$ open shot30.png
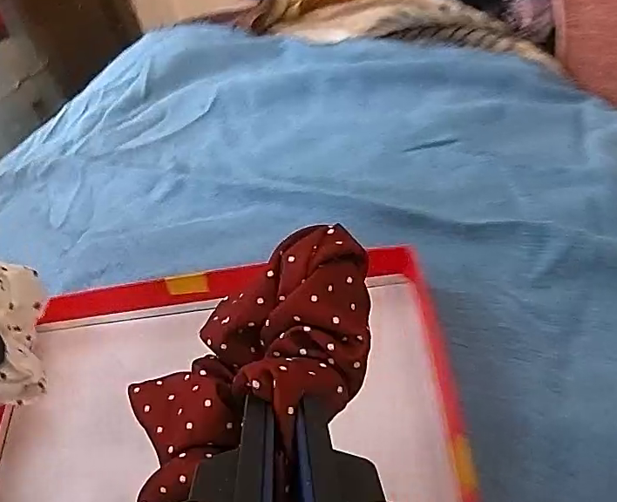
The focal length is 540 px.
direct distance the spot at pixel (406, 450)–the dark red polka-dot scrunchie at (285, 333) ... 14.3 centimeters.
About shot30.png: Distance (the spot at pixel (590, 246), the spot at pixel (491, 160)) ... 11.9 centimeters.
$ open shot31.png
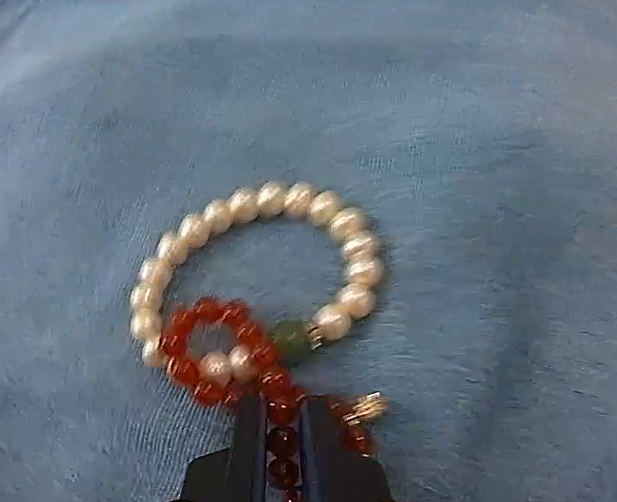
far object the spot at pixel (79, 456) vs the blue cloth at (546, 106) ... The blue cloth at (546, 106).
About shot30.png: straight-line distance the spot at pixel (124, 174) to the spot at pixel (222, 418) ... 39.8 centimeters.
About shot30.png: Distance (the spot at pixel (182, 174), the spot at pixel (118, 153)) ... 9.7 centimeters.
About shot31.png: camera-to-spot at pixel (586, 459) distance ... 11.3 centimeters.
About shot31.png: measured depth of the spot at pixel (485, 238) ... 15.0 centimeters.
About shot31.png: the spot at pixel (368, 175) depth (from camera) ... 16.7 centimeters.
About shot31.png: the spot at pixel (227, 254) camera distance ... 16.0 centimeters.
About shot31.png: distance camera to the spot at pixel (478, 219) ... 15.4 centimeters.
